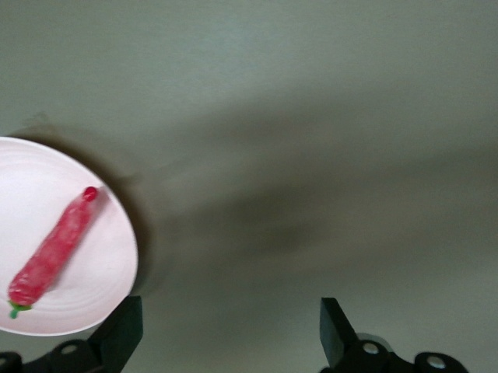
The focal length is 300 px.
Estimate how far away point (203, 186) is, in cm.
27.9
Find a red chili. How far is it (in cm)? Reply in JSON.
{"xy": [54, 250], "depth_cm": 27.1}
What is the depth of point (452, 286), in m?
0.32
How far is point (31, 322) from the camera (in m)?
0.30
